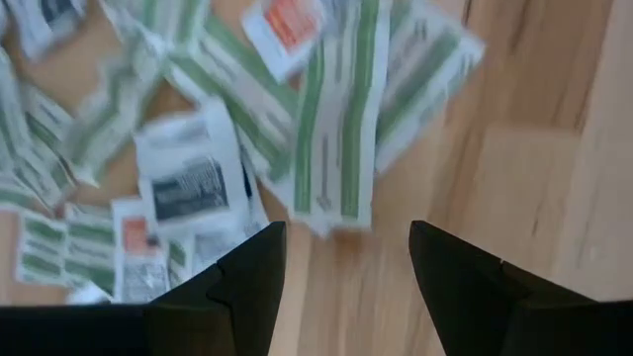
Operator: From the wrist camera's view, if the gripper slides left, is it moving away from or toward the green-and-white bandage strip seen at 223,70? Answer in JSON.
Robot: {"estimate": "toward"}
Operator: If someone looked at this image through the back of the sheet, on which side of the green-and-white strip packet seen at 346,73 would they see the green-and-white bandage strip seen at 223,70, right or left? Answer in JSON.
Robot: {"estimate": "right"}
